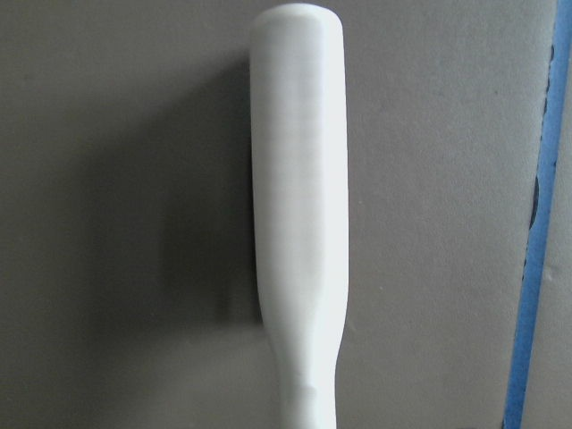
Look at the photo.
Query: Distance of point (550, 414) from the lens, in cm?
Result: Maybe 23 centimeters.
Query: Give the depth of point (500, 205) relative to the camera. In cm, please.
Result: 22 centimeters or so.
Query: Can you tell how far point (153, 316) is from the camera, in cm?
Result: 23 centimeters from the camera.
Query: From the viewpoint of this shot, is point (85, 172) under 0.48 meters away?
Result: yes
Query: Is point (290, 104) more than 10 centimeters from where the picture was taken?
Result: yes
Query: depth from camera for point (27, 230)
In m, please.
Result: Estimated at 0.23 meters.
